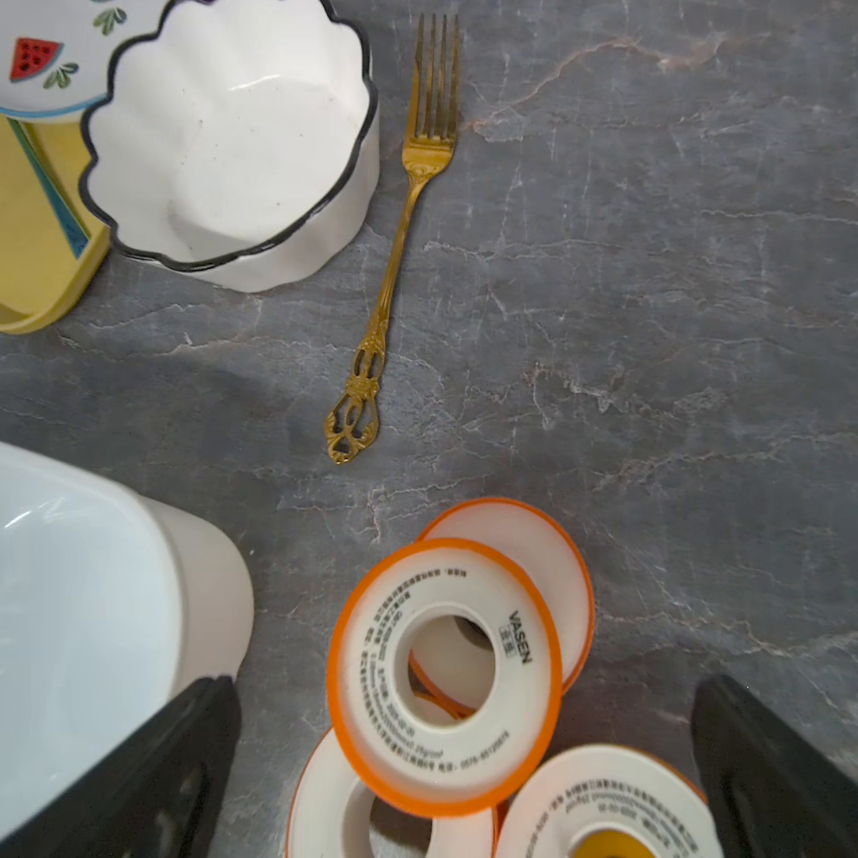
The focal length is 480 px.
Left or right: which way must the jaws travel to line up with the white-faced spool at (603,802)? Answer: right
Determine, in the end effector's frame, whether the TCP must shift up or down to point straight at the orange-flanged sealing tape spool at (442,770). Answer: down
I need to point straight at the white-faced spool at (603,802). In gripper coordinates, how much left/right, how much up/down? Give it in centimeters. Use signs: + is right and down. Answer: [4, 7]
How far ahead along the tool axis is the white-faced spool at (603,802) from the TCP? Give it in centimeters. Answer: 2
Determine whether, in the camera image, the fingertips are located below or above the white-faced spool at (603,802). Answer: Above
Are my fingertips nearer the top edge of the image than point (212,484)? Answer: No
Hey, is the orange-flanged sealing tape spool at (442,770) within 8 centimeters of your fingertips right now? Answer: Yes
